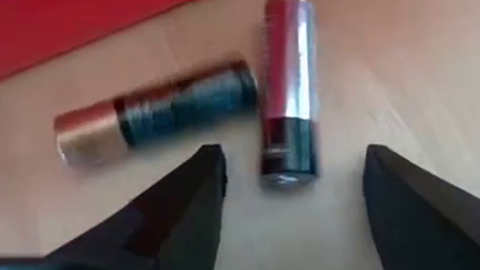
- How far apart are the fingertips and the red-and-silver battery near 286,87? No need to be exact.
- 2 cm
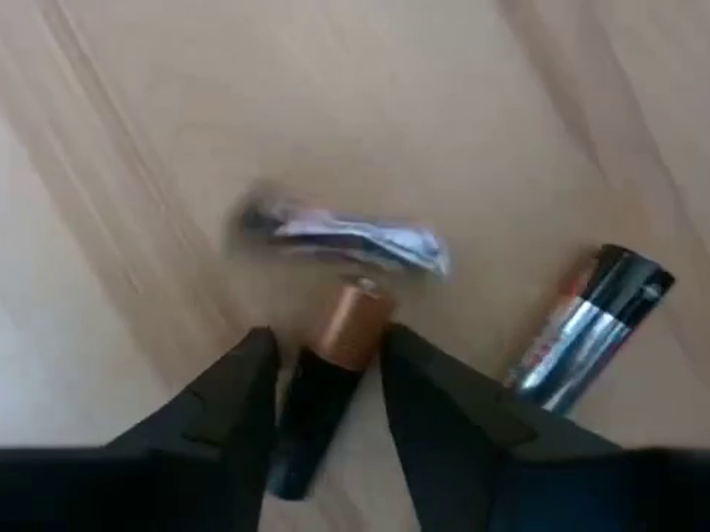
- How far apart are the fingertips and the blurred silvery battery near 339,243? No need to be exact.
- 3 cm
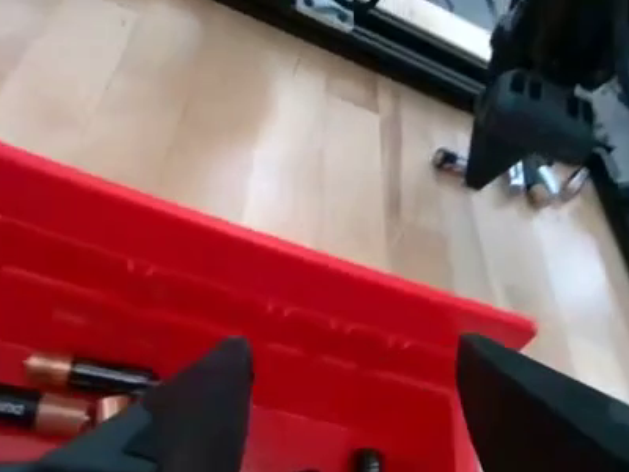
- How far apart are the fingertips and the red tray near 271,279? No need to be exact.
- 6 cm
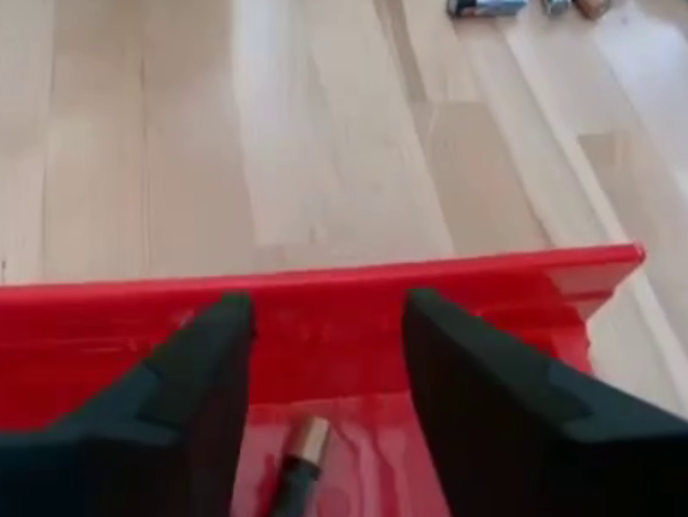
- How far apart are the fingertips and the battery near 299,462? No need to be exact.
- 11 cm
